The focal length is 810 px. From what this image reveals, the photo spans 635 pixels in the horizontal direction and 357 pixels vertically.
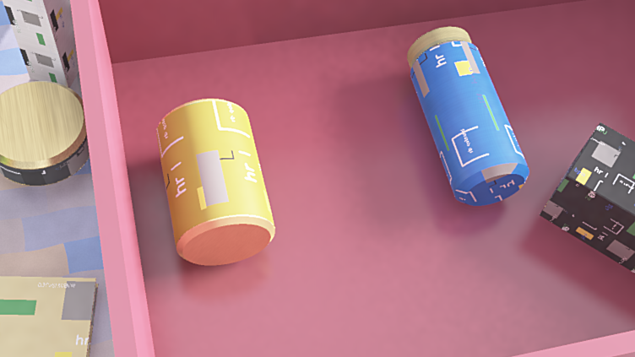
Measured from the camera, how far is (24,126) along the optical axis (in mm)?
639

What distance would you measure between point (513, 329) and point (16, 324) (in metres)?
0.371

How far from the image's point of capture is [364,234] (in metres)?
0.654

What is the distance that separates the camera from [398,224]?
66.1cm

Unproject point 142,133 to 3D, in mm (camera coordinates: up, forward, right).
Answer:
(38, 683, -148)

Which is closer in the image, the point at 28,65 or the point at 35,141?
the point at 35,141

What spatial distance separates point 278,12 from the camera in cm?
71.2

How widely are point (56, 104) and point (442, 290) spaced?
34.2cm

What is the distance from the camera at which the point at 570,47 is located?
77.4cm

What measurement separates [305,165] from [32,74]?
0.250m

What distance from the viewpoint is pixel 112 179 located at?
0.413 metres

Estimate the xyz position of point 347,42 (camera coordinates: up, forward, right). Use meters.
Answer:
(0.126, 0.753, 0.028)

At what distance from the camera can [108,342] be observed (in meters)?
0.593

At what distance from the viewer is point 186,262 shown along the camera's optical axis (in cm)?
62.8

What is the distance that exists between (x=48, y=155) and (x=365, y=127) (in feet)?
0.866

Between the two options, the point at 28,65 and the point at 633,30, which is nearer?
the point at 28,65

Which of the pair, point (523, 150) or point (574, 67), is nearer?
point (523, 150)

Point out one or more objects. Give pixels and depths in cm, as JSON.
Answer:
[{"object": "jar", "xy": [466, 117], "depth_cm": 64.9}, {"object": "can", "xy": [36, 133], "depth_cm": 63.7}]
